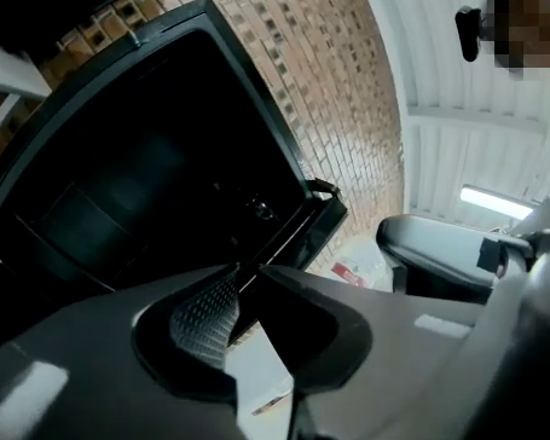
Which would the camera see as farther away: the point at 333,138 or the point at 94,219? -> The point at 333,138.
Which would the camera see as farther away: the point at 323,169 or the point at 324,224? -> The point at 323,169.
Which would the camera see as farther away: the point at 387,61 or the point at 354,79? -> The point at 387,61.
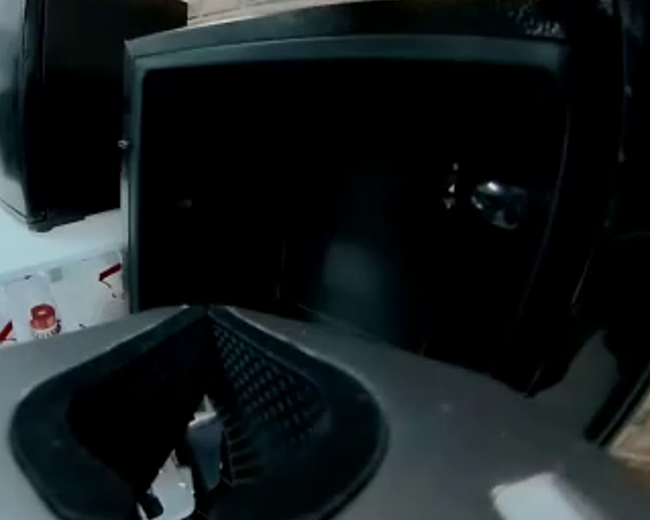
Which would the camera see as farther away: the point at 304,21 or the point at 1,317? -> The point at 1,317.
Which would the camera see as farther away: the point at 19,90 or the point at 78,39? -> The point at 78,39.
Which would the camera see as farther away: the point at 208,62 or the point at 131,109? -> The point at 131,109.
